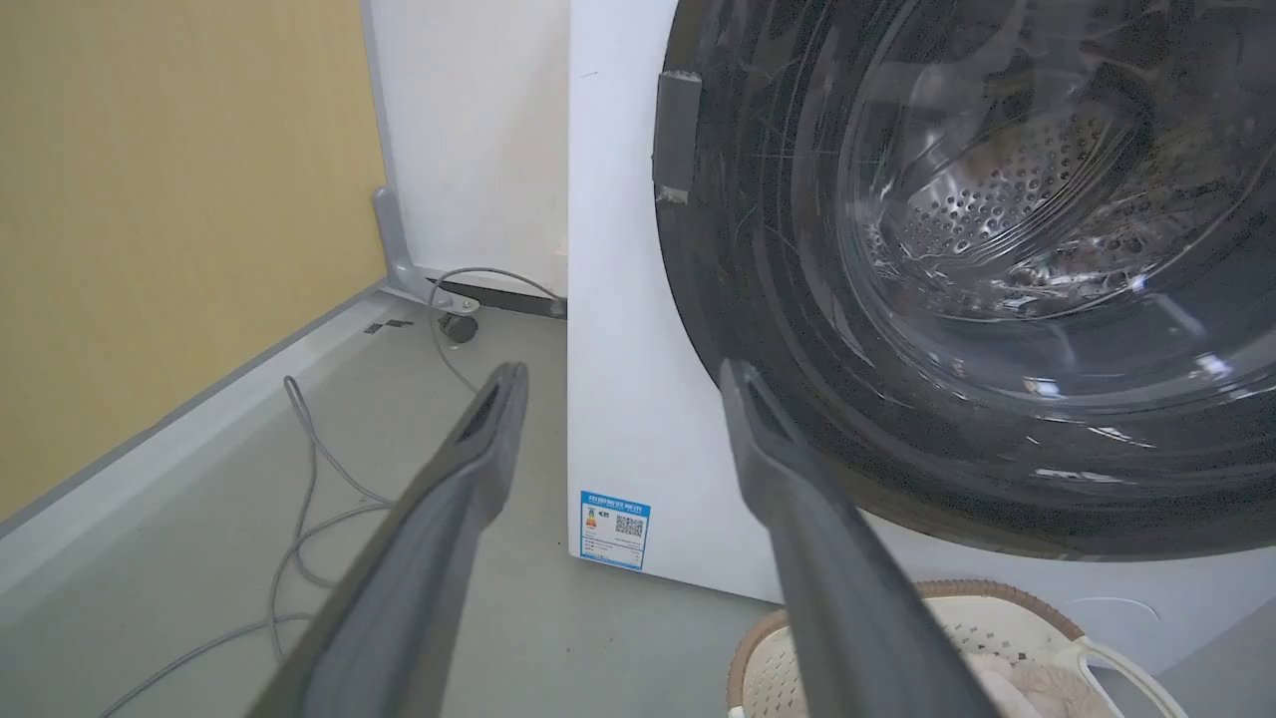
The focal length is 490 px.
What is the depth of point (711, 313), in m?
0.29
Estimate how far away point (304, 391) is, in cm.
76.6
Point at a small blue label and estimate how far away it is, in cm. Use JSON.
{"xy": [614, 529], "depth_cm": 47.7}
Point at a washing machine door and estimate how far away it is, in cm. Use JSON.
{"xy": [759, 298], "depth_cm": 28.6}
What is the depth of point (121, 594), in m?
0.48
